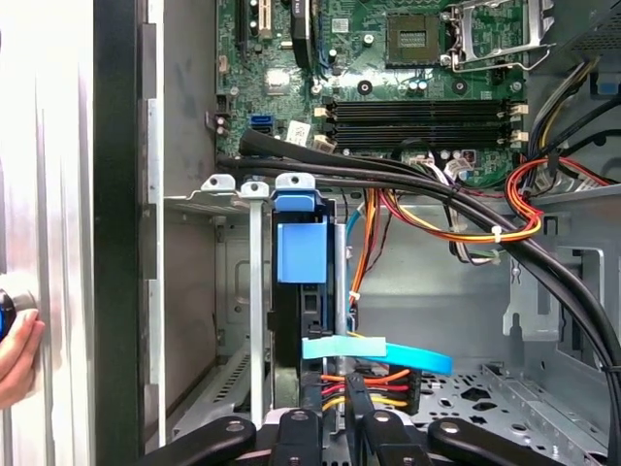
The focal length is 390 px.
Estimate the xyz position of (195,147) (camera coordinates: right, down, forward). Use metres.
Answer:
(-0.081, -0.064, 0.270)

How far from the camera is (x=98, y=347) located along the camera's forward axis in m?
0.156

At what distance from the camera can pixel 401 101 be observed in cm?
30.1

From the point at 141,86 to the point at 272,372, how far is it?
136 mm

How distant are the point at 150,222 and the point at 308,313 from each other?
0.079 m

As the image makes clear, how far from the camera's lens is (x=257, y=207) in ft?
0.568

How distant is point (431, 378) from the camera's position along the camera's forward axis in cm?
30.1

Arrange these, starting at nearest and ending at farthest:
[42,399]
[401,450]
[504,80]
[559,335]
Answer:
[401,450]
[559,335]
[504,80]
[42,399]

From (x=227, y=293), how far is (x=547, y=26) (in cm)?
31.7

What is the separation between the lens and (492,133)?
29.6 centimetres

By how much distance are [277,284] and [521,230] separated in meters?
0.147

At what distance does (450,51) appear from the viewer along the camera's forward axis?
0.986ft

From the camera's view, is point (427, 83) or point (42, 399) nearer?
point (427, 83)

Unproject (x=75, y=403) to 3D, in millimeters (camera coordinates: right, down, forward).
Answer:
(-211, 148, 339)

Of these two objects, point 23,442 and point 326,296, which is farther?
point 23,442

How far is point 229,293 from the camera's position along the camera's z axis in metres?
0.326

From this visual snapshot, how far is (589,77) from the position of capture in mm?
305

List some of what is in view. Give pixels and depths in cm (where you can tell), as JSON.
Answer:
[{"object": "drive cage", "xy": [218, 185], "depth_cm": 17.1}, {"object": "motherboard", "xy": [427, 87], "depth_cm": 30.3}, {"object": "light blue cable", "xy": [378, 352]}, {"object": "disk", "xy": [302, 248], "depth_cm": 16.9}]
